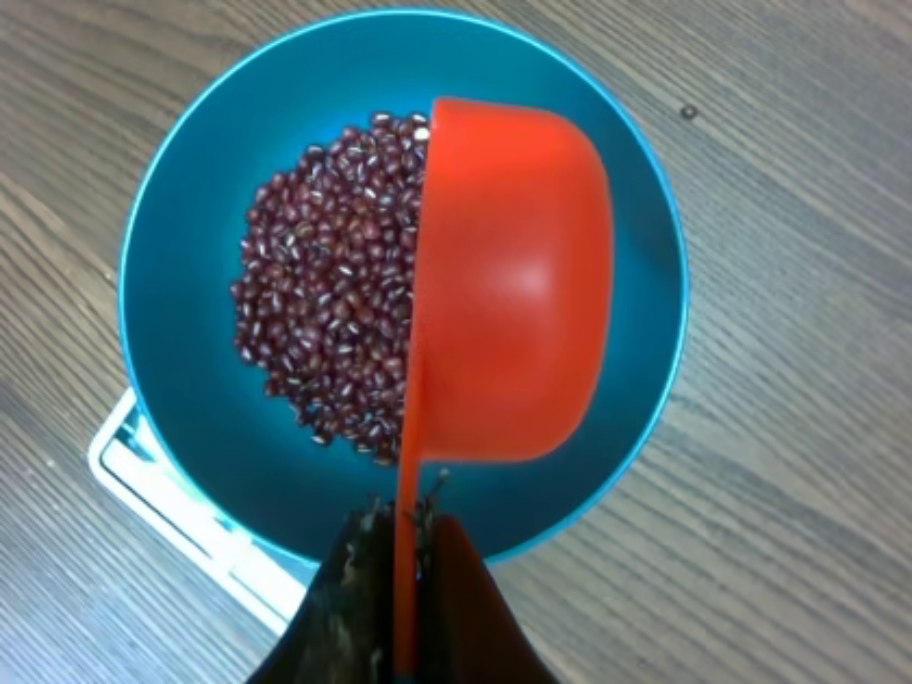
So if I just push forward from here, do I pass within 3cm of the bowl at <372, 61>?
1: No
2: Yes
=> 1
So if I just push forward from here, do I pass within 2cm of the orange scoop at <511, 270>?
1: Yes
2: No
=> 2
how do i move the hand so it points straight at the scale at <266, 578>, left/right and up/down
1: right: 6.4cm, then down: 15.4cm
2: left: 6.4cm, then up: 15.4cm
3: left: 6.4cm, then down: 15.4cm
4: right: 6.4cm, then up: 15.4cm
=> 3
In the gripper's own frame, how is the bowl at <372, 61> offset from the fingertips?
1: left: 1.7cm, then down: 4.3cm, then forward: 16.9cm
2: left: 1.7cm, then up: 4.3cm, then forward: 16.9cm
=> 2
